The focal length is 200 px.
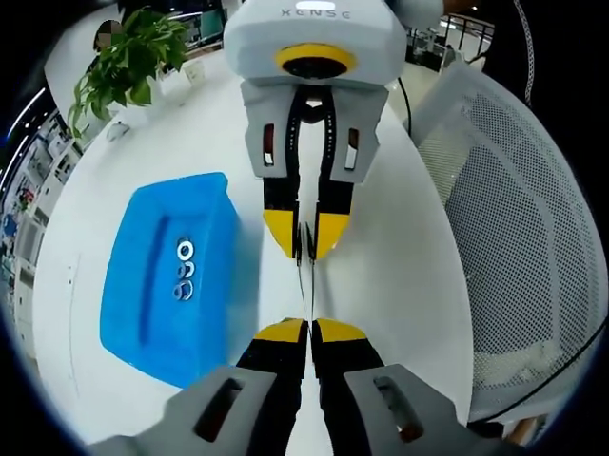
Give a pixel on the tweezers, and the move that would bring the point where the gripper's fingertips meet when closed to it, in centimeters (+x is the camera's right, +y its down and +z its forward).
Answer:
(312, 278), offset (0.0, -1.7, 4.8)

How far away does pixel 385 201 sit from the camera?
7.85 inches

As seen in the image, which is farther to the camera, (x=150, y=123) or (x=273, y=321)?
(x=150, y=123)

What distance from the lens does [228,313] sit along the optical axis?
5.89 inches

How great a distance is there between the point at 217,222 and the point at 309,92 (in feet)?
0.375

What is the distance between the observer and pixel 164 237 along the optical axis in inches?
7.27

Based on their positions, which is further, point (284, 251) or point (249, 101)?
point (284, 251)

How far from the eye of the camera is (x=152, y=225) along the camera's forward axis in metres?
0.181

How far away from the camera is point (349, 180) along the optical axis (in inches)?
4.84

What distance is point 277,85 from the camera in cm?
9.1

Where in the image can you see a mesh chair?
(514, 238)

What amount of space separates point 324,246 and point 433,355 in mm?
138

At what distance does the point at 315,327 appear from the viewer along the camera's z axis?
0.103m

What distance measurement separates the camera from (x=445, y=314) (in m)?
0.139

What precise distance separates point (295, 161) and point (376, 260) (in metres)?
0.108

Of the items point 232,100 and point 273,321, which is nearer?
point 273,321

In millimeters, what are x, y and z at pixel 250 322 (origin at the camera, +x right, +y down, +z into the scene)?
(-47, 77, 146)

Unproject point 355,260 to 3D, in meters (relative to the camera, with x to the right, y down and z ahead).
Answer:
(0.041, 0.028, 0.170)

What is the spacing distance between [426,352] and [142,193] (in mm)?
314
